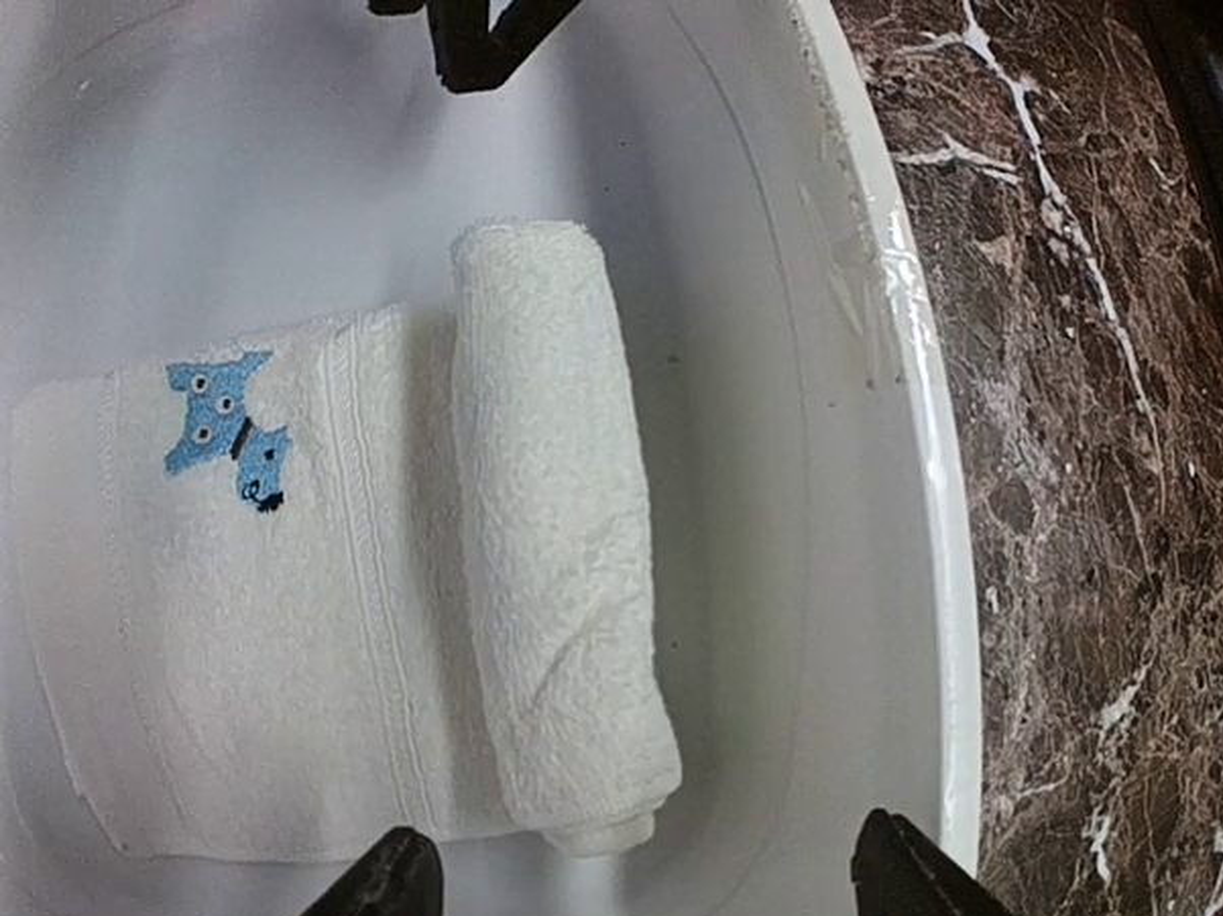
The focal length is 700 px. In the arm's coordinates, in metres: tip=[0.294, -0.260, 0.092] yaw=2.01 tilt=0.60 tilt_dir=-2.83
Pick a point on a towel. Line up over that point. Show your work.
Towel: pixel (544, 426)
Spot straight below the gripper: (633, 801)
Offset right in the image ≈ -0.017 m
Offset up in the image ≈ 0.073 m
Image right, in the arm's axes = (cos(yaw), sin(yaw)) = (cos(2.01), sin(2.01)) = (-0.425, 0.905)
Image up, in the arm's axes = (-sin(yaw), cos(yaw)) = (-0.905, -0.425)
Move = offset right * image right + offset up * image up = -0.017 * (-0.425, 0.905) + 0.073 * (-0.905, -0.425) = (-0.059, -0.046) m
New position = tip + move = (0.294, -0.260) + (-0.059, -0.046) = (0.235, -0.306) m
Length of the move = sqrt((-0.059)^2 + (-0.046)^2) = 0.075 m
Already lined up (within 0.02 m)? 0.075 >= 0.02, so no
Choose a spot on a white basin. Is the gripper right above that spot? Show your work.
White basin: pixel (228, 167)
Spot straight below the gripper: (633, 801)
Offset right in the image ≈ -0.128 m
Offset up in the image ≈ 0.175 m
Image right, in the arm's axes = (cos(yaw), sin(yaw)) = (cos(2.01), sin(2.01)) = (-0.425, 0.905)
Image up, in the arm's axes = (-sin(yaw), cos(yaw)) = (-0.905, -0.425)
Move = offset right * image right + offset up * image up = -0.128 * (-0.425, 0.905) + 0.175 * (-0.905, -0.425) = (-0.104, -0.190) m
New position = tip + move = (0.294, -0.260) + (-0.104, -0.190) = (0.190, -0.450) m
Length of the move = sqrt((-0.104)^2 + (-0.190)^2) = 0.217 m
Lined up (within 0.02 m)? 0.217 >= 0.02, so no
